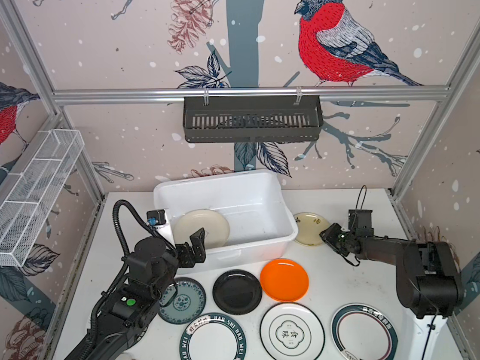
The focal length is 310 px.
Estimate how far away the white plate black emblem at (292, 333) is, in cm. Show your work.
Actual span ≈ 18.6 cm
Edge pixels: (269, 356), (315, 310)
Apparent span = √((315 − 269)² + (356 − 310)²) = 65 px
Depth = focal length × actual span ÷ apparent span = 310 × 18.6 ÷ 65 = 88.7 cm
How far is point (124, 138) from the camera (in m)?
1.108
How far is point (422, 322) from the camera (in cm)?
58.4
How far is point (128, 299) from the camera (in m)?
0.566
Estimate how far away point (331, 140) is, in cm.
111.9
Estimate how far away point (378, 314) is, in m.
0.902
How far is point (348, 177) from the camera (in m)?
1.252
